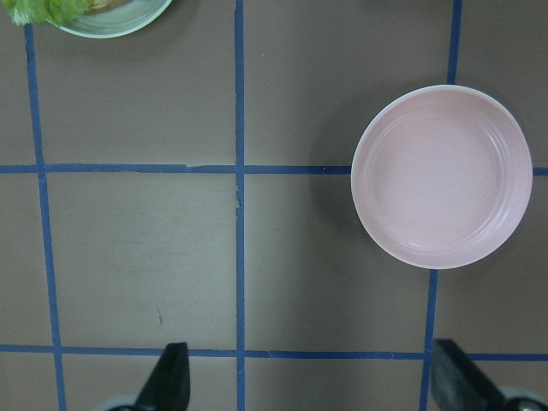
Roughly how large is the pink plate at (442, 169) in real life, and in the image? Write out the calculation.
Real size ≈ 20.1 cm
Edge pixels: (355, 206), (527, 148)
Apparent size = √((527 − 355)² + (206 − 148)²) = 182 px
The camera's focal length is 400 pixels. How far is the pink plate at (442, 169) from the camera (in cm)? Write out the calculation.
Depth = focal length × real size ÷ apparent size = 400 × 20.1 ÷ 182 = 44.2 cm
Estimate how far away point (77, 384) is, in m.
0.537
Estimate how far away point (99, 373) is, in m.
0.533
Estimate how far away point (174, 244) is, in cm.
49.9
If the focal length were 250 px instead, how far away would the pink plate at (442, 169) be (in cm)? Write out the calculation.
Depth = focal length × real size ÷ apparent size = 250 × 20.1 ÷ 182 = 27.6 cm
